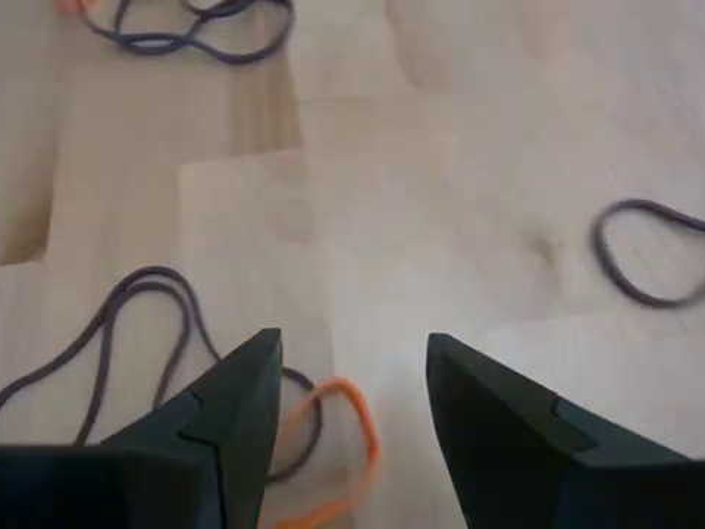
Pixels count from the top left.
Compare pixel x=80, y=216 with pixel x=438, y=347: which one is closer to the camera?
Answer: That would be pixel x=438, y=347.
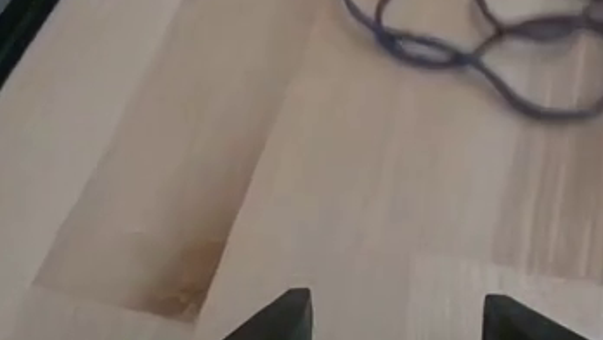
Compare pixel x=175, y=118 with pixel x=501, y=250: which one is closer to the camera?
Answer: That would be pixel x=501, y=250.
